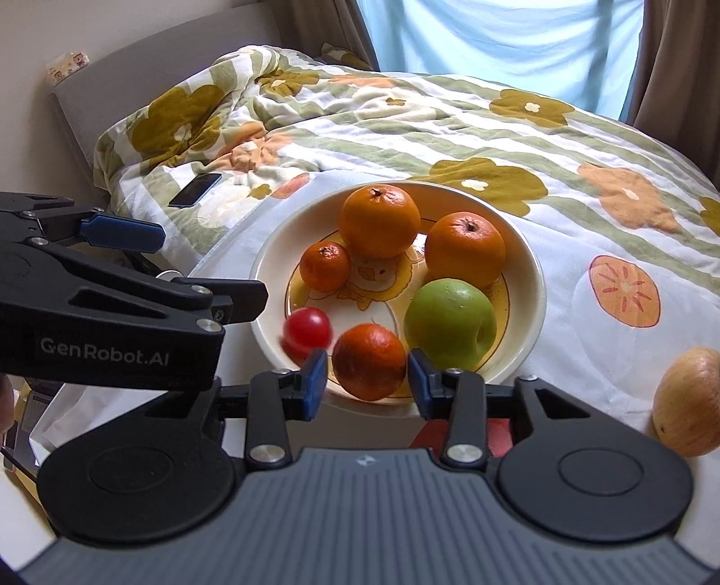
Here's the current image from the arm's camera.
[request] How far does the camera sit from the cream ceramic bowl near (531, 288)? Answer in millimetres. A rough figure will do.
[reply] 201mm
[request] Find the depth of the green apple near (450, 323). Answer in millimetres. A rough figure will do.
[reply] 170mm
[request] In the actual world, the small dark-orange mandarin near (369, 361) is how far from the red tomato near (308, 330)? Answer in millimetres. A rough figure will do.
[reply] 70mm
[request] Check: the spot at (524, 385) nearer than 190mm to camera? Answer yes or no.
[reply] yes
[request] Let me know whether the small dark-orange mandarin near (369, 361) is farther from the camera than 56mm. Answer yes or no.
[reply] yes
